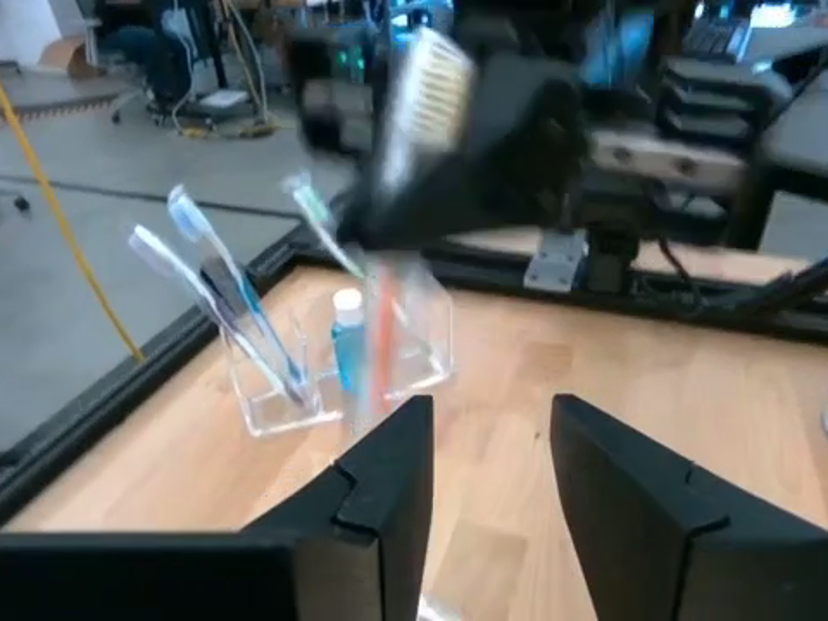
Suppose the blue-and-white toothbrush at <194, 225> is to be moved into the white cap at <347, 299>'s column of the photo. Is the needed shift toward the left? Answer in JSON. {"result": "no"}
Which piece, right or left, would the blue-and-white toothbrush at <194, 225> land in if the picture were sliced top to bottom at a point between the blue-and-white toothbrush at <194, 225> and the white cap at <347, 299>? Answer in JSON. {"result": "left"}
